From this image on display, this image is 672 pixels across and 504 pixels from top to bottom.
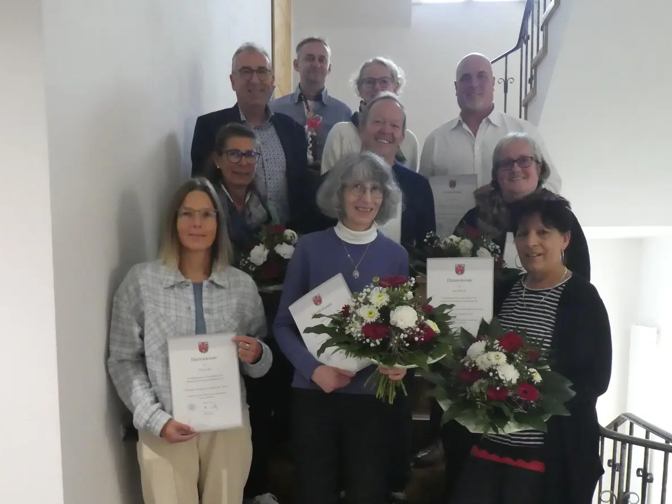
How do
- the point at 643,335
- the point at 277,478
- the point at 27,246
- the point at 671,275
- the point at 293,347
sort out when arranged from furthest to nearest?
the point at 643,335, the point at 671,275, the point at 277,478, the point at 293,347, the point at 27,246

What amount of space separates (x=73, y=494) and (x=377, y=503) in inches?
37.8

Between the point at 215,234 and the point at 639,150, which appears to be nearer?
the point at 215,234

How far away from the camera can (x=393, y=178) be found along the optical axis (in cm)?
247

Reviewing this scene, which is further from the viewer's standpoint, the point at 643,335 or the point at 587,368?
the point at 643,335

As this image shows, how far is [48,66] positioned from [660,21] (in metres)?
3.34

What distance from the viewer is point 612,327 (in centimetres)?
617

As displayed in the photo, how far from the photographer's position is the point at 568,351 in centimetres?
204

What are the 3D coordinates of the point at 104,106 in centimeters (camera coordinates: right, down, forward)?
(-81, -51, 218)

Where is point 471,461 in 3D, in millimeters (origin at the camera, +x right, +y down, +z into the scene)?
(449, 695, 2068)

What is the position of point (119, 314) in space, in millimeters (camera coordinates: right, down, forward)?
(-748, 216, 2145)

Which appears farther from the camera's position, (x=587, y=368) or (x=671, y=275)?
(x=671, y=275)

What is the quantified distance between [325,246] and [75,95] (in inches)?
38.2

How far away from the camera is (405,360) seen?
6.14 ft

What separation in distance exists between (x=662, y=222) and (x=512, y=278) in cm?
165

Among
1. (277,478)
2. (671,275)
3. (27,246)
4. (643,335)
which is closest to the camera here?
(27,246)

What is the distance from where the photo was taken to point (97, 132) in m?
2.12

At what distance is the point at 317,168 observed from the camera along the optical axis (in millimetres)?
3359

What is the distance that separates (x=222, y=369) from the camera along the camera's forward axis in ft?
6.83

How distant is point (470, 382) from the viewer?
1933 mm

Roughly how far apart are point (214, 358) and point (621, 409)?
5.29 metres

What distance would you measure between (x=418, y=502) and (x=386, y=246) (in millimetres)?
1085

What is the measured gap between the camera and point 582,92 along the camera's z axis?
430 cm
